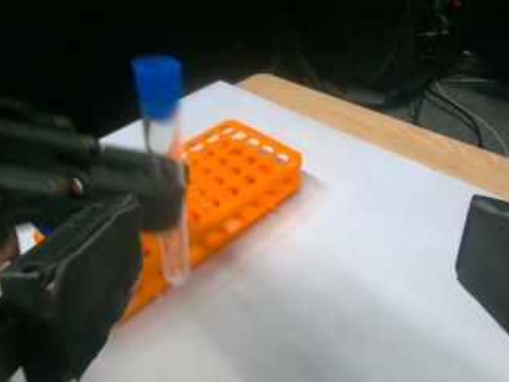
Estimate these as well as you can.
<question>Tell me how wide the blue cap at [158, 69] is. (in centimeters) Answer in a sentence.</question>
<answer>Measured across, the blue cap at [158, 69] comes to 1.5 centimeters.</answer>
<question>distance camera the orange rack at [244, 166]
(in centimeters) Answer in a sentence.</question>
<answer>The estimated depth of the orange rack at [244, 166] from the camera is 35.2 centimeters.</answer>
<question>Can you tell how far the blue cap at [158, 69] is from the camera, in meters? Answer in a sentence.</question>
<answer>From the lens, the blue cap at [158, 69] is about 0.119 meters away.</answer>
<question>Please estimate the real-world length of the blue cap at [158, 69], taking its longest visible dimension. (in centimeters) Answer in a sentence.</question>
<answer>Tip to tip, the blue cap at [158, 69] measures about 2.2 centimeters.</answer>
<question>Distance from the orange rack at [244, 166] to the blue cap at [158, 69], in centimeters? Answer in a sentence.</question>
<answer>Going straight from the blue cap at [158, 69] to the orange rack at [244, 166] covers 23.5 centimeters.</answer>
